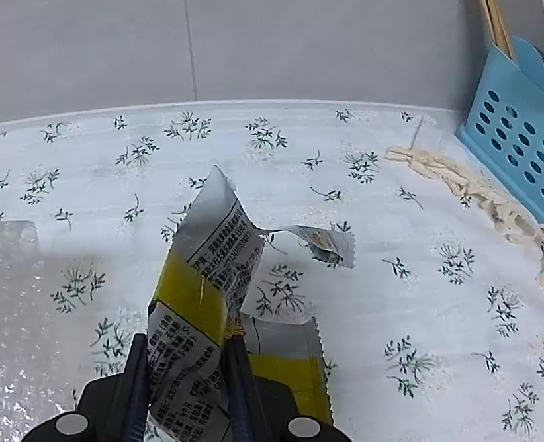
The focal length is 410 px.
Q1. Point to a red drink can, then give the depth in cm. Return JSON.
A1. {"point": null, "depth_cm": null}

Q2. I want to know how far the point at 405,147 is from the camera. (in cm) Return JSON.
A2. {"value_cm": 40.0}

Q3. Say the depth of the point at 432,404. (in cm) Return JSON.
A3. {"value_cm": 25.5}

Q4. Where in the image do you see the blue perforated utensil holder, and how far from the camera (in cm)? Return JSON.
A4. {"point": [533, 149], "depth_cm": 33.6}

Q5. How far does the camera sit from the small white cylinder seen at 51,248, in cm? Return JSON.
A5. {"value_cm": null}

